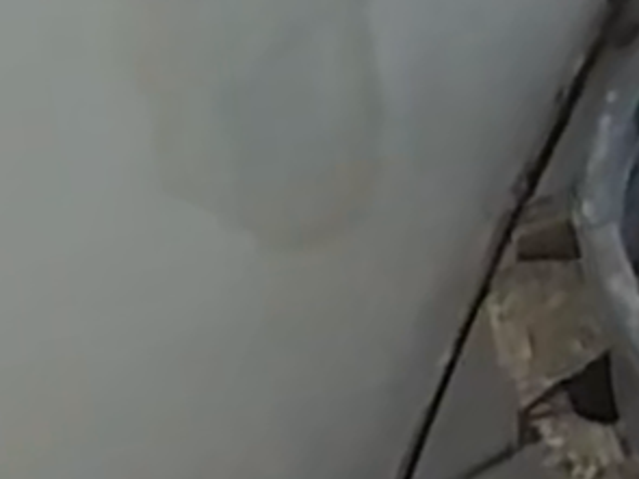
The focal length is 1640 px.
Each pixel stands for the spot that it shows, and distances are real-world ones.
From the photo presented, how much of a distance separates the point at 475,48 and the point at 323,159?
4.52 inches

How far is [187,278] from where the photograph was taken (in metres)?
1.032

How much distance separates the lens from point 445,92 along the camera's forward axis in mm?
942

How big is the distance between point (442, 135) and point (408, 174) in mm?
44

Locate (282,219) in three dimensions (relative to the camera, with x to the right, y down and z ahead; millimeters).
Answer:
(-22, -12, 1009)

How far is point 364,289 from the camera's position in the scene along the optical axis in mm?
1143

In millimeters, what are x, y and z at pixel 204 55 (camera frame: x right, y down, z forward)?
(-56, -91, 825)

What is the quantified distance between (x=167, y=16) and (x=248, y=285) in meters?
0.317

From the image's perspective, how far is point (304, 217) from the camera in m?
1.018

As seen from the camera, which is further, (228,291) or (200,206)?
(228,291)

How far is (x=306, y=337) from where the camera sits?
117.3 cm

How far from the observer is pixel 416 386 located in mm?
1321

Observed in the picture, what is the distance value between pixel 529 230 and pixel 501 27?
255 millimetres

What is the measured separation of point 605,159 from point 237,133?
0.200m

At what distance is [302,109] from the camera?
903 millimetres

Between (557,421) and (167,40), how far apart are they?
1.368ft

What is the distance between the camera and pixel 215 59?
2.731 feet

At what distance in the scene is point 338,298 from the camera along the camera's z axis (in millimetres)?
1138

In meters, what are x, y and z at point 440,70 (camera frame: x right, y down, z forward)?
(0.068, -0.094, 0.915)
